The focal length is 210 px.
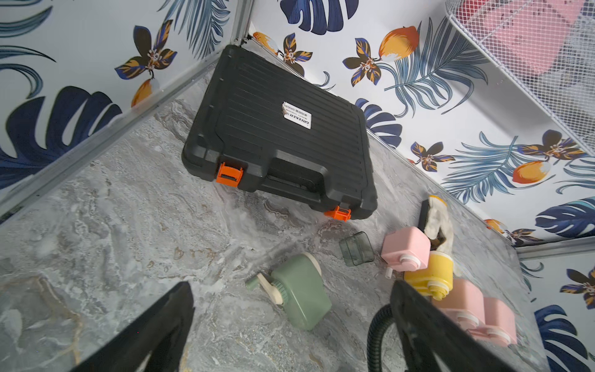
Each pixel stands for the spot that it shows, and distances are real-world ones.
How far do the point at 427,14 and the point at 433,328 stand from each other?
58.9cm

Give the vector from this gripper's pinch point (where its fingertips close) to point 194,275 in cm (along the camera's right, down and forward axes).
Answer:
(-13.9, 8.2, 20.1)

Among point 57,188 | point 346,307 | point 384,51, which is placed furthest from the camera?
point 384,51

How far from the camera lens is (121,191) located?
0.30 meters

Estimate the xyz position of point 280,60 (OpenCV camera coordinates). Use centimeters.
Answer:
(-3.9, -33.3, 64.1)

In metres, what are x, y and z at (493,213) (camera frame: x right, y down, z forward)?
(0.704, 0.123, 0.729)

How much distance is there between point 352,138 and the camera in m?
0.47

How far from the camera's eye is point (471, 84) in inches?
19.76

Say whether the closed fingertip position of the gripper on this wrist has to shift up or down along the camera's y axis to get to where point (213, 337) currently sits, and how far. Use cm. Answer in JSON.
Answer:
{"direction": "down", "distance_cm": 15.0}

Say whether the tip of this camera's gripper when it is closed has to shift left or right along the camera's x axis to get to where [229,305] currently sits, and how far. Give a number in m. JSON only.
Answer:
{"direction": "left", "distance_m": 0.091}

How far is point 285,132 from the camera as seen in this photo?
0.38 m

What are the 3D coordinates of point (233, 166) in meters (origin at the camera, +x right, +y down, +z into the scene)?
(-0.091, -0.013, 0.323)

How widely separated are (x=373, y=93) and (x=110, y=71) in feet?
1.96

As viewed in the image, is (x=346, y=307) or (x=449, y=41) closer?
(x=346, y=307)

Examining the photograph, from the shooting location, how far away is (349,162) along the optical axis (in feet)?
1.39

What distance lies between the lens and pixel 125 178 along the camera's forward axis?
1.014 ft

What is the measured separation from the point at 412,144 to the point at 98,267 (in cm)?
77.6

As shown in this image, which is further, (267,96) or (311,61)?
(311,61)

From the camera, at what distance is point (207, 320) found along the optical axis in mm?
281

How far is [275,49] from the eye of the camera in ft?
2.07

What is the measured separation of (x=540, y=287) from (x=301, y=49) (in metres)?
1.06

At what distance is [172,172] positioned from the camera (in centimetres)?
34.2

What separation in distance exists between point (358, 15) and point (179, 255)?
60.3 cm

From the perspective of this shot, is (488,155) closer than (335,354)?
No

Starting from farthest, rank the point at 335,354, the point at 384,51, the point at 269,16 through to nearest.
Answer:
the point at 269,16, the point at 384,51, the point at 335,354

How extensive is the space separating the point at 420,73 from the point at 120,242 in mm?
690

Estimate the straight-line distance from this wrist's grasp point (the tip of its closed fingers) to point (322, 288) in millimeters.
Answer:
243
